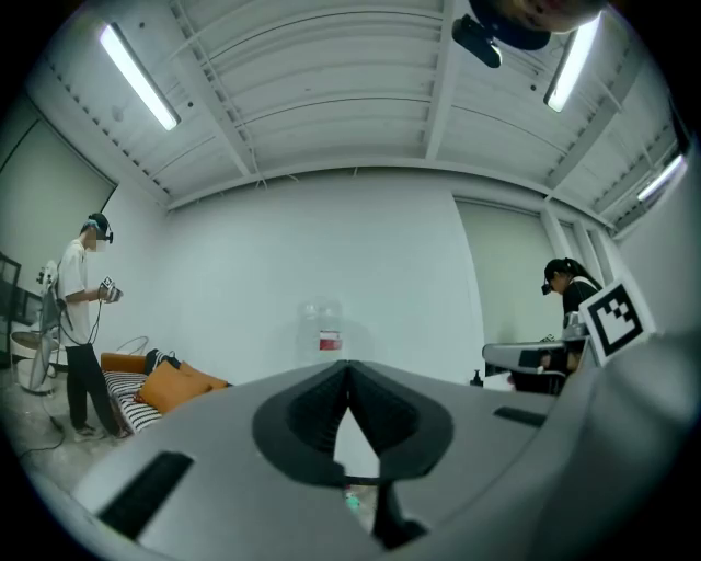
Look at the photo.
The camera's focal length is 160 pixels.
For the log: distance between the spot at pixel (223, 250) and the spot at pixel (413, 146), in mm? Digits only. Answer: 2103
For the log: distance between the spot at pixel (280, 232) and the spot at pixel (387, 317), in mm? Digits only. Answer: 1123
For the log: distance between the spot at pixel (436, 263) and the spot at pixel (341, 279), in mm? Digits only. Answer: 704
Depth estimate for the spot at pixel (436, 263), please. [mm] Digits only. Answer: 1128
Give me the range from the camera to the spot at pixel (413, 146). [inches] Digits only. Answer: 50.3
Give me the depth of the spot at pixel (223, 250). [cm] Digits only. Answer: 138.0
